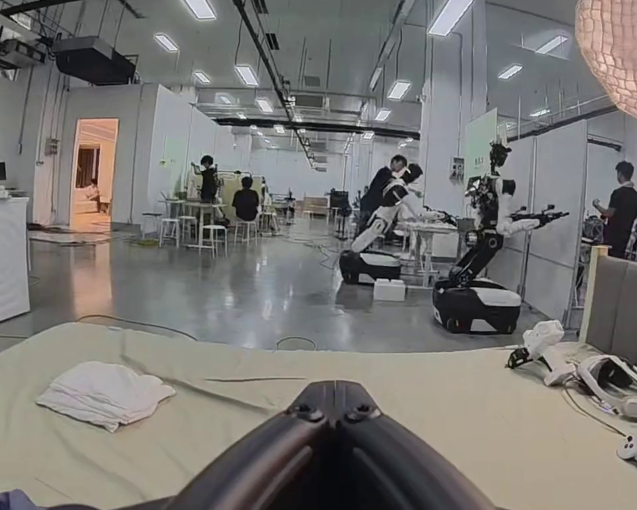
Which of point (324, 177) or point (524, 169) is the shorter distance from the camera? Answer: Point (524, 169).
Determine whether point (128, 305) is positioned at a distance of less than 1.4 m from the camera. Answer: Nope.
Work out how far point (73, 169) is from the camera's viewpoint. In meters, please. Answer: About 6.57 m.
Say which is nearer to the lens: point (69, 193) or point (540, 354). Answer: Point (540, 354).
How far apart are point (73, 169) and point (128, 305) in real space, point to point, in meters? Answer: About 5.42 m.
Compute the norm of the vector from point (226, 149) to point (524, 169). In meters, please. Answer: About 5.72 m.
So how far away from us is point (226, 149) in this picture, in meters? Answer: About 7.39 m.
